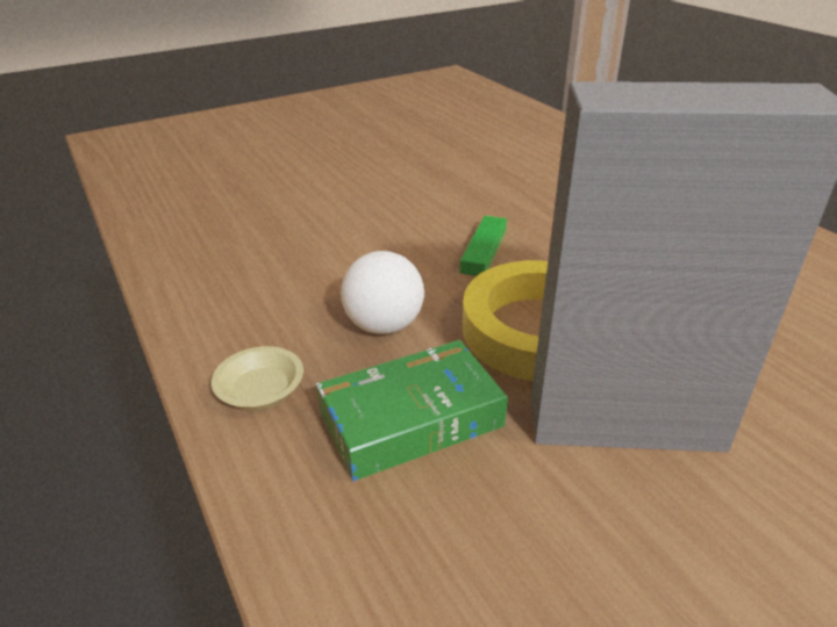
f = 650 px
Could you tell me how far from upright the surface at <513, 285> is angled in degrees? 0 deg.
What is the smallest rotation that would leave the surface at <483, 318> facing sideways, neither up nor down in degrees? 90 deg.
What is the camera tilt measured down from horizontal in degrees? 36 deg.
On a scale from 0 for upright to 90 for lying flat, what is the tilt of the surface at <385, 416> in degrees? 90 deg.
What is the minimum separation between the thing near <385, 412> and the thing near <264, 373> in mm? 18mm.
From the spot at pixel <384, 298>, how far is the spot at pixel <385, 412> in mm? 89mm.
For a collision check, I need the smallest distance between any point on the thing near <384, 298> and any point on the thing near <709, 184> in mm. 93mm.
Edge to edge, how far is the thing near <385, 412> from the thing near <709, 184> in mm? 17mm.
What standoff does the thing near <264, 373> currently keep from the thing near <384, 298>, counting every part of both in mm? 45mm.
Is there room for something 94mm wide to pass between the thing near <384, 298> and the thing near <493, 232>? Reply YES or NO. NO.
